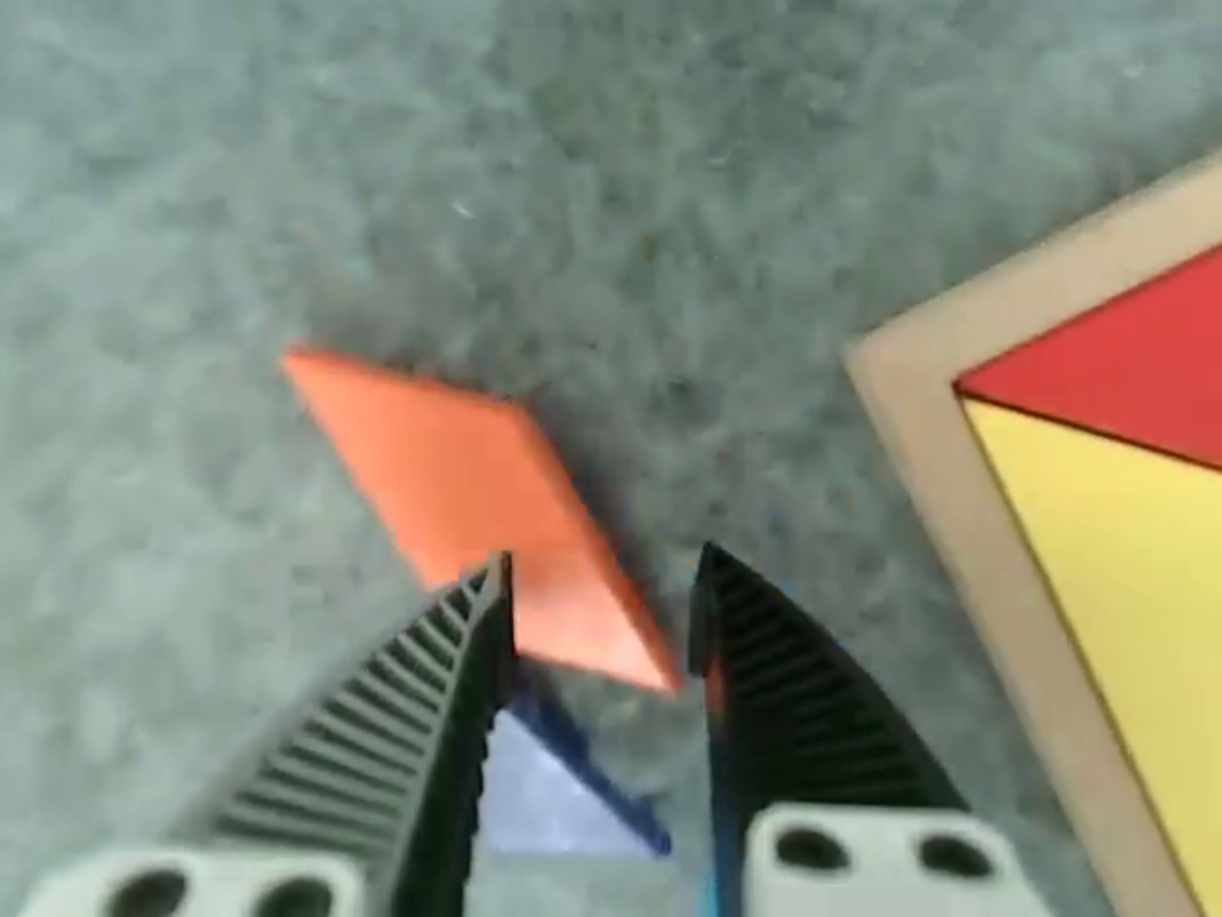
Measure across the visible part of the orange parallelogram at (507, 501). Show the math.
Physical size ≈ 2.8 cm
Edges: (412, 565), (562, 466)
Apparent size = √((562 - 412)² + (565 - 466)²) = 180 px
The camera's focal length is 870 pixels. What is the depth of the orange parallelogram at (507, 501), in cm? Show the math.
Distance = focal length · physical size / apparent size = 870 · 2.8 / 180 = 13.5 cm
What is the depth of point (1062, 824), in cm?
14.4
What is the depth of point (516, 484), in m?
0.12
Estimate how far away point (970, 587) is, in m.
0.13
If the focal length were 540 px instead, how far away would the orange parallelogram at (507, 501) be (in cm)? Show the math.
Distance = focal length · physical size / apparent size = 540 · 2.8 / 180 = 8.4 cm
